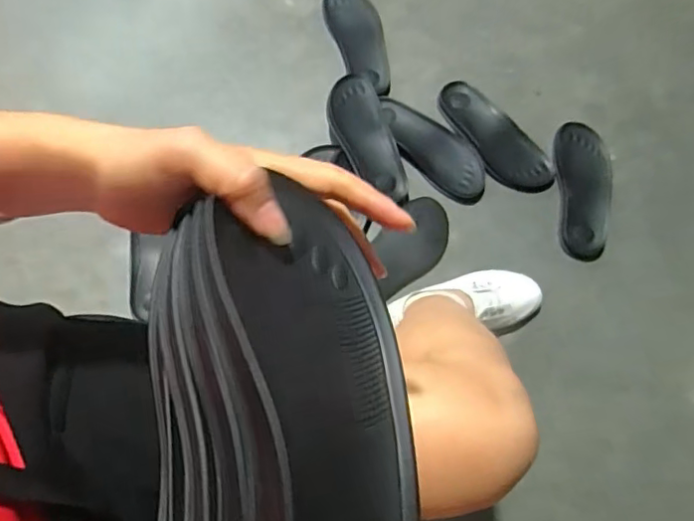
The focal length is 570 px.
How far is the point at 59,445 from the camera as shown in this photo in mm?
368

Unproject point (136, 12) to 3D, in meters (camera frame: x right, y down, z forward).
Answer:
(-0.371, -0.438, 1.010)

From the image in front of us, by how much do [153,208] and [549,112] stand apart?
835 millimetres

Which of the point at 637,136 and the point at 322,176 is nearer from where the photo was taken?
the point at 322,176

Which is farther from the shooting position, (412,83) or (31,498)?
(412,83)

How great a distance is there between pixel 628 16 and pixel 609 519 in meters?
0.858

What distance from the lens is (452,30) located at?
101.2cm

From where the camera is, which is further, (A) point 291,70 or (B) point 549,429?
(A) point 291,70

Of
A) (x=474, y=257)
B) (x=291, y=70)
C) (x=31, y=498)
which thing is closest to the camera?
(x=31, y=498)

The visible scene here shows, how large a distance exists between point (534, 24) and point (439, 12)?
169 millimetres

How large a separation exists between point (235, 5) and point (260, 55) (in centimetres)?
10.1

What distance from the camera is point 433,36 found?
1.010m

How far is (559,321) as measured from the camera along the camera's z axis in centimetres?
86.8

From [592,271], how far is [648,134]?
276 mm

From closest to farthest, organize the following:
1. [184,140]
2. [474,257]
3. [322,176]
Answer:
[184,140], [322,176], [474,257]

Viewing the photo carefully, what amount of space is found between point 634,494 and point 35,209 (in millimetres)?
833

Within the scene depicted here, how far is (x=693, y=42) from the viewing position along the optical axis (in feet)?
3.359

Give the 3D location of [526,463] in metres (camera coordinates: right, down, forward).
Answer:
(0.131, 0.149, 0.418)

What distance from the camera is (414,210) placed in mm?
901

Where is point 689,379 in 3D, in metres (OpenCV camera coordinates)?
(0.503, 0.175, 0.840)

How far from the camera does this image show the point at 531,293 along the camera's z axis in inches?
33.14

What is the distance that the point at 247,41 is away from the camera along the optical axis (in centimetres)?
101.3

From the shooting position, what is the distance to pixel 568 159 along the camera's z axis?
3.028ft
